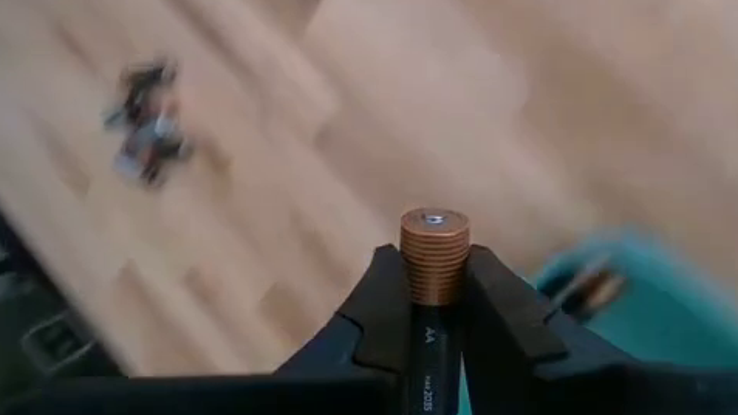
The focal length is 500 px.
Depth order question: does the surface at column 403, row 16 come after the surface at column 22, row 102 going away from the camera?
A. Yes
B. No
B
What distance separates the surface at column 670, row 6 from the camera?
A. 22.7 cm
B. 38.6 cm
A
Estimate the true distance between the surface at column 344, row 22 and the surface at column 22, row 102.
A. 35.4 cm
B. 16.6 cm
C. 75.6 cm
A
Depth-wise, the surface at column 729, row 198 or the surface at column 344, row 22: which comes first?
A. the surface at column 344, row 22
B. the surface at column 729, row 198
B
